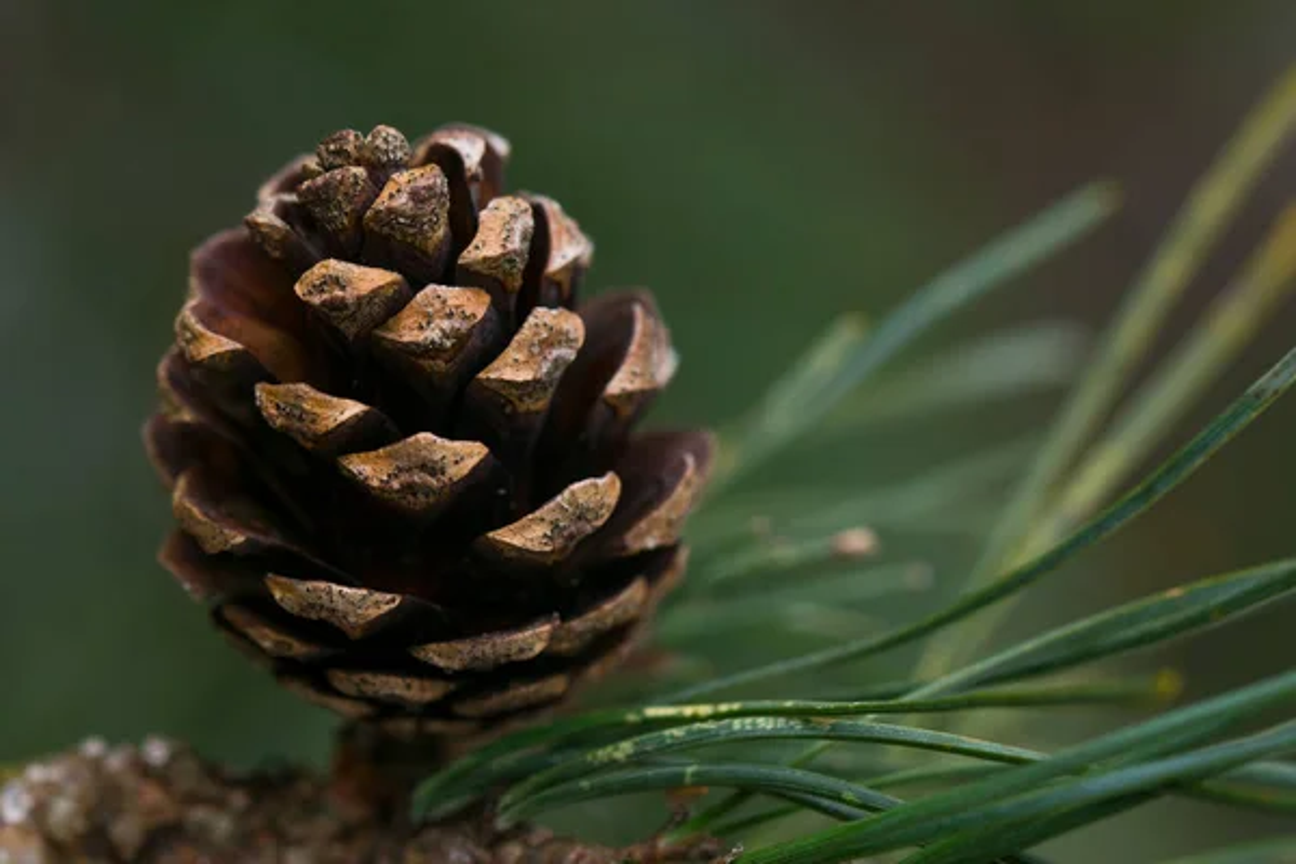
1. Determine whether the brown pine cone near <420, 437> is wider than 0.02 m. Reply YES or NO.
YES.
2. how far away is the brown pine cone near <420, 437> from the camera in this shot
0.146 m.
